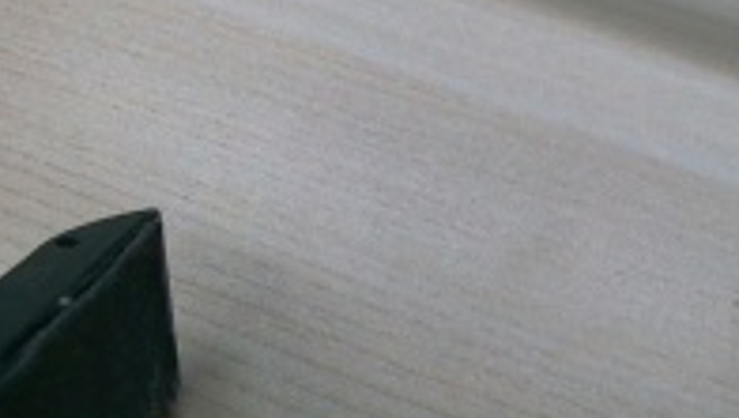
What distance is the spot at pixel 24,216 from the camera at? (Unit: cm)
about 11.6 cm
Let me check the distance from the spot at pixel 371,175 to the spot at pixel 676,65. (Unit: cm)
about 4.8 cm
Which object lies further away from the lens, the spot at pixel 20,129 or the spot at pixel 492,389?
the spot at pixel 20,129
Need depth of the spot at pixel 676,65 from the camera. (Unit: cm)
about 11.7 cm
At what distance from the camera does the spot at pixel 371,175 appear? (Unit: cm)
about 11.4 cm
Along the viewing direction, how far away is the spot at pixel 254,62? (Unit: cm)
about 12.4 cm
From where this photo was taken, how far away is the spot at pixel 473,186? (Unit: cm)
about 11.1 cm
